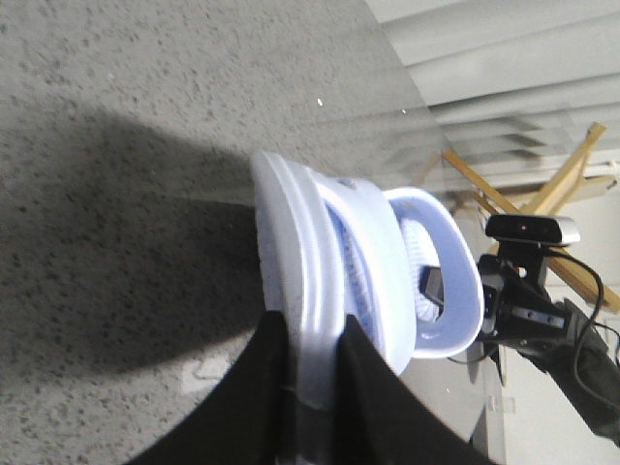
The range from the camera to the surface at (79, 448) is 0.17 m.
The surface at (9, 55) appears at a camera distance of 0.15 m.
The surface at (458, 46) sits 0.63 m from the camera.
